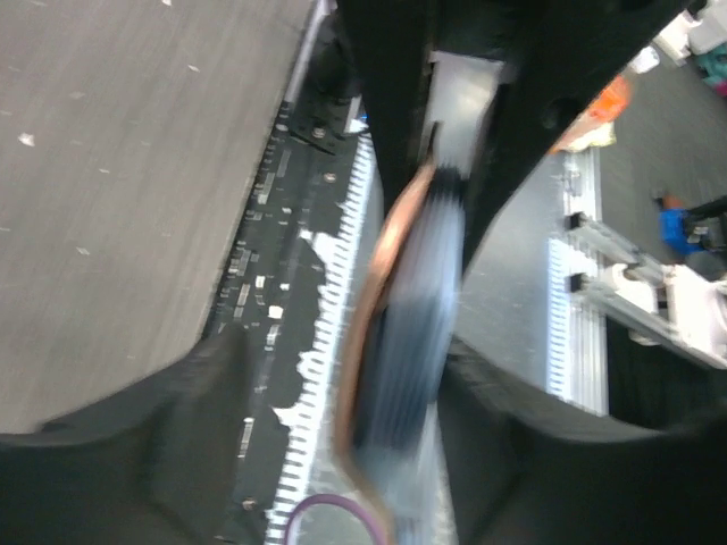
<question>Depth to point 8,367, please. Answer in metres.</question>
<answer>0.351 m.</answer>
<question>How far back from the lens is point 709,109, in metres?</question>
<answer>4.002 m.</answer>
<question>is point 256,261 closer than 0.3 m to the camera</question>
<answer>No.</answer>
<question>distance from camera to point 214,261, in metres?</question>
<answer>0.465 m.</answer>
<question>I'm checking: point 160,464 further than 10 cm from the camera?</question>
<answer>No.</answer>
